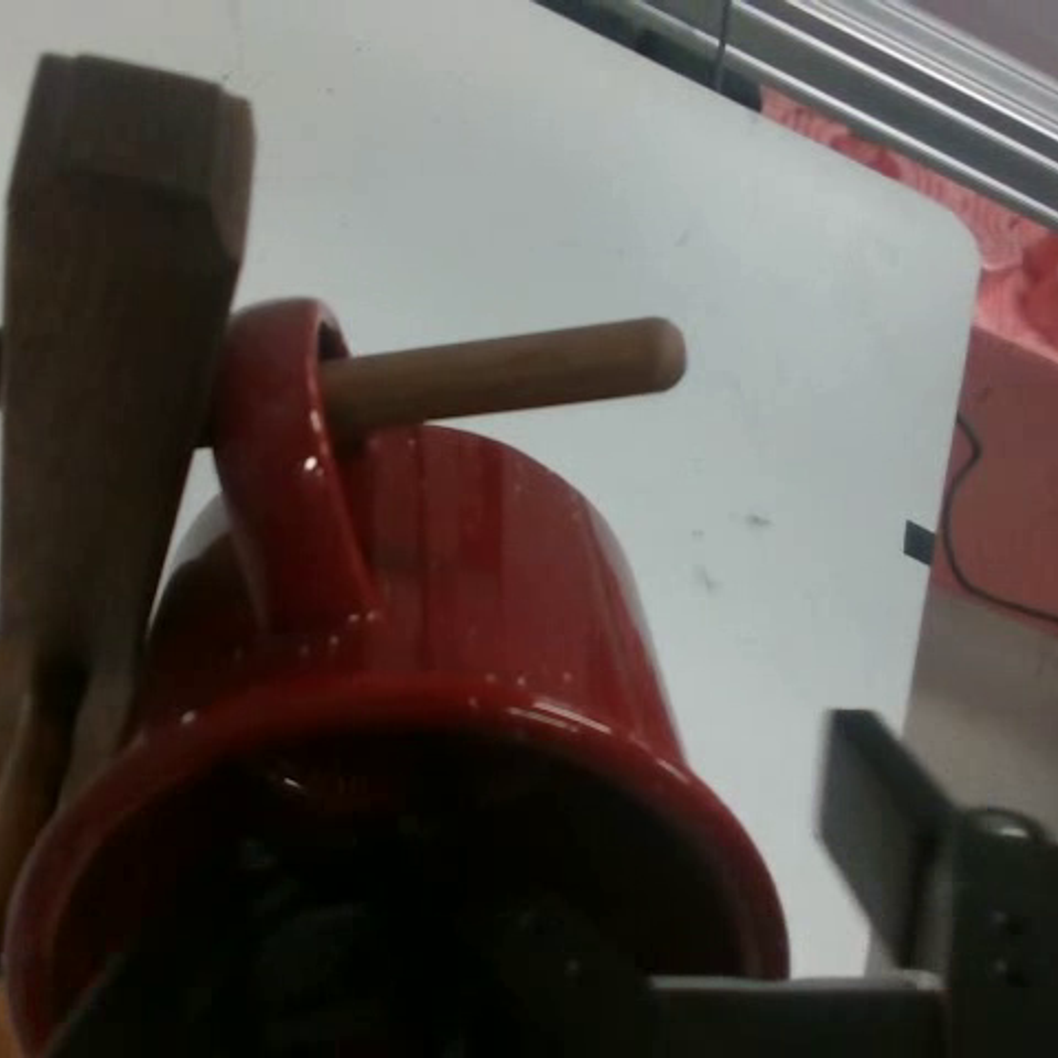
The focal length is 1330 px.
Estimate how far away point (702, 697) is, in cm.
50.4
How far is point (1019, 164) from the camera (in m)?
0.883
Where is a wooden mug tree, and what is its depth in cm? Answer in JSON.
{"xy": [117, 331], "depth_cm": 13.8}
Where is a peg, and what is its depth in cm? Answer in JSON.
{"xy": [523, 371], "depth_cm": 14.7}
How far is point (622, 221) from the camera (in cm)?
61.7
